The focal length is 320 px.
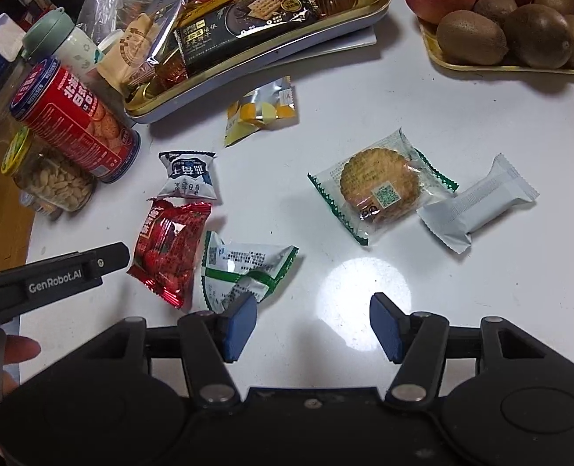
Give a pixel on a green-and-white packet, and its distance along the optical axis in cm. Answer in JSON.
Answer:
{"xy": [245, 269], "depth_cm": 21.0}

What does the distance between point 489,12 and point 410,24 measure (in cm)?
9.3

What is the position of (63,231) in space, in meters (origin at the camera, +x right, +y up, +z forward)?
(-0.296, -0.002, 0.361)

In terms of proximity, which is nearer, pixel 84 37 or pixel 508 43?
pixel 508 43

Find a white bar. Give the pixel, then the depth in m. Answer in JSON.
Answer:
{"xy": [480, 206], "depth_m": 0.179}

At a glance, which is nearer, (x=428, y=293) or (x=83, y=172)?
(x=428, y=293)

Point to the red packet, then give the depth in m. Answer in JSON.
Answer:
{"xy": [170, 247], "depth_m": 0.240}

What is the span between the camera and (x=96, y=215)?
0.340 meters

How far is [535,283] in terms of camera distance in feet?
0.546

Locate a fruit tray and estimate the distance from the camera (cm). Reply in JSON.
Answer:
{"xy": [508, 65], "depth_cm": 20.9}

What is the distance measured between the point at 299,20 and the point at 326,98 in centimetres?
7.7

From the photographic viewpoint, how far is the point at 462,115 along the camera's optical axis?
22.4 centimetres

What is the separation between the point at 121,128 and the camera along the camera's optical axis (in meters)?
0.325

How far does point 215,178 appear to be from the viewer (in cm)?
28.8

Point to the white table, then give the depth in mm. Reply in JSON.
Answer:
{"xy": [504, 116], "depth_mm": 210}

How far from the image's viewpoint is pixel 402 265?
0.674 feet

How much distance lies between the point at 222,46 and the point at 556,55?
0.940 ft

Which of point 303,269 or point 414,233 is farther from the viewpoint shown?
point 303,269

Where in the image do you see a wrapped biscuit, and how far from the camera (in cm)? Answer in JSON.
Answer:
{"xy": [379, 186], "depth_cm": 20.6}

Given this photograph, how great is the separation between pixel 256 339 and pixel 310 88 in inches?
8.83

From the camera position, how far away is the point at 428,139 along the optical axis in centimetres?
22.8

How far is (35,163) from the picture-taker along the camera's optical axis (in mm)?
285

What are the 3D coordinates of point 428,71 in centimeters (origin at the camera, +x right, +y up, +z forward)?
(12.5, 14.5, 24.9)
